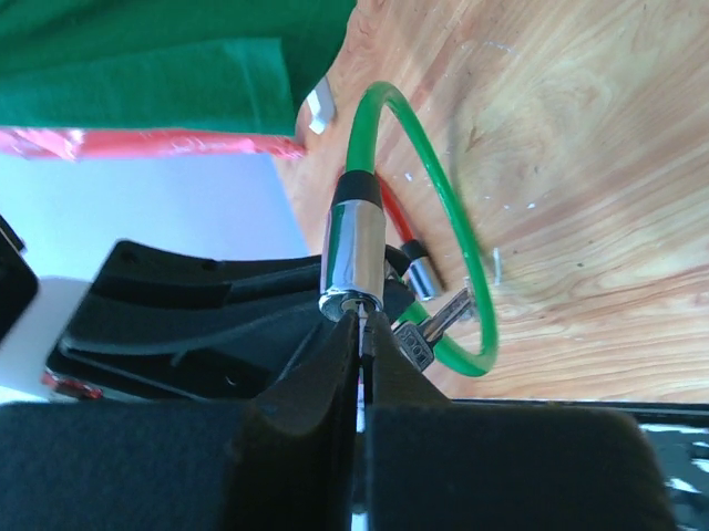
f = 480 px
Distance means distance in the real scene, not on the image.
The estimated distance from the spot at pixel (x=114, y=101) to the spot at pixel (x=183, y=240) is 70cm.
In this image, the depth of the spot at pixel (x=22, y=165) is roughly 88cm.
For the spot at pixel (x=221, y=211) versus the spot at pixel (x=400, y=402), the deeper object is the spot at pixel (x=221, y=211).
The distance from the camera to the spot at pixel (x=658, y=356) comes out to 25cm.
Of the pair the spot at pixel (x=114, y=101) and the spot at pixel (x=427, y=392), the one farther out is the spot at pixel (x=114, y=101).
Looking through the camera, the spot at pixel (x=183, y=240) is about 91cm away.
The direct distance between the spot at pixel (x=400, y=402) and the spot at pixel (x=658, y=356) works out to 24cm.
